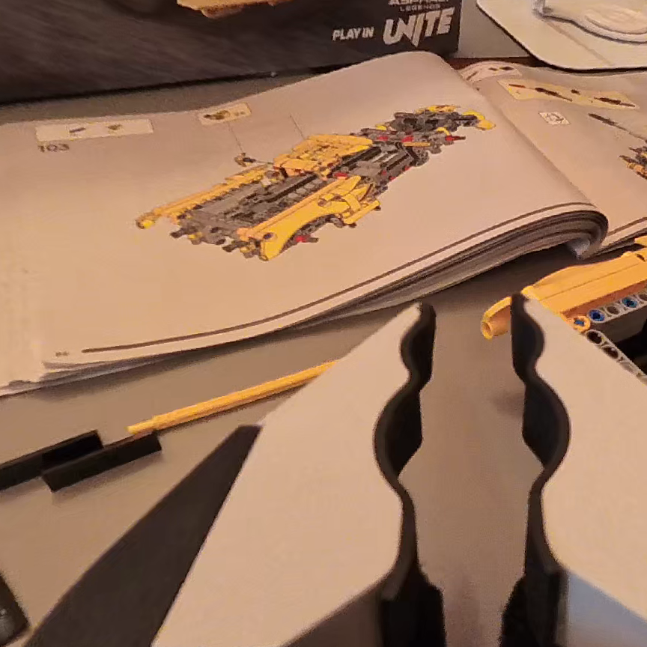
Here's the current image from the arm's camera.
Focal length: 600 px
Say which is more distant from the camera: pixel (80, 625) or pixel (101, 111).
pixel (101, 111)
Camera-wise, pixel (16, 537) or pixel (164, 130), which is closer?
pixel (16, 537)
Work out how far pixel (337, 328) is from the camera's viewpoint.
~25.7 centimetres
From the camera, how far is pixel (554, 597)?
~6.5 centimetres
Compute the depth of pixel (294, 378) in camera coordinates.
~23.3 centimetres
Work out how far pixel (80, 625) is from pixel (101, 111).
~36.6 centimetres
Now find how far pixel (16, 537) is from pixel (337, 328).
~12.4 centimetres
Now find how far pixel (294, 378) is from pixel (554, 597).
~17.1 centimetres
